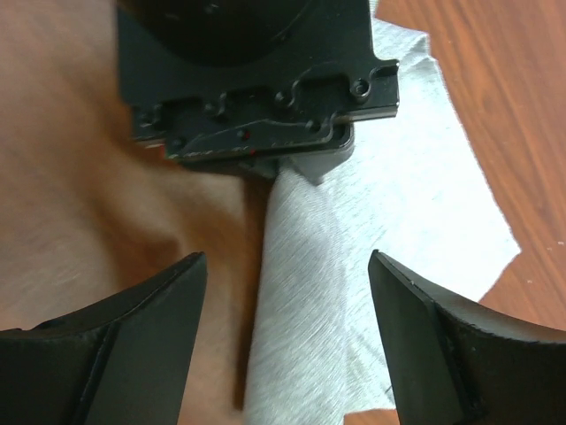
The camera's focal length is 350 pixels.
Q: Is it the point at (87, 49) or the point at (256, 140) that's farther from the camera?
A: point at (87, 49)
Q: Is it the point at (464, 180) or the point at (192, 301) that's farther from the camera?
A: point at (464, 180)
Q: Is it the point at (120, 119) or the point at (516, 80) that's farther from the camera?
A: point at (516, 80)
